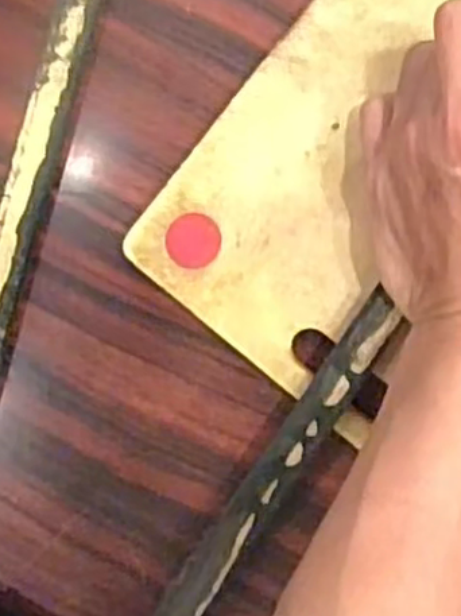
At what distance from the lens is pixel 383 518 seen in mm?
264

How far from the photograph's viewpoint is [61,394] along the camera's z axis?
41.5 cm

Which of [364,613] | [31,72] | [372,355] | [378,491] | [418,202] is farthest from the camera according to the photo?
[31,72]

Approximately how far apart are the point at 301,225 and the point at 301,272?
0.80 inches

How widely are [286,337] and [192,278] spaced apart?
48 mm

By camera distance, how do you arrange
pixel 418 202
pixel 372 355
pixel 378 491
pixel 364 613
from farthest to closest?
1. pixel 372 355
2. pixel 418 202
3. pixel 378 491
4. pixel 364 613

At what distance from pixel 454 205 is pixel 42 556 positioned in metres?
0.250

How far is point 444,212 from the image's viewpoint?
11.86 inches

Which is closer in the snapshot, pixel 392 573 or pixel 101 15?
pixel 392 573

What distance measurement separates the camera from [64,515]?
420 mm

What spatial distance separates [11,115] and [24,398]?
12.9 cm

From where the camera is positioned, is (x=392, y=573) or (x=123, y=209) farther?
(x=123, y=209)

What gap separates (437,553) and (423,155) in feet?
0.430

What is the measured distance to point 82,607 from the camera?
0.419 metres

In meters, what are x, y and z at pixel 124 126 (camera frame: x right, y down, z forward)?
(-0.048, -0.083, 0.393)

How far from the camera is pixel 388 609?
0.811 feet

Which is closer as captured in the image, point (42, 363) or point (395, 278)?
point (395, 278)

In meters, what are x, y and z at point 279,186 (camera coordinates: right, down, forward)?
(0.021, -0.053, 0.372)

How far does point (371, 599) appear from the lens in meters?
0.248

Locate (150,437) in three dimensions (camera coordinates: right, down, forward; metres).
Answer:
(-0.035, 0.057, 0.411)

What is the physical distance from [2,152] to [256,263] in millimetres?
130

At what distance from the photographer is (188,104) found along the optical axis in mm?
389

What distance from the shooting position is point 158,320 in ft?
1.314
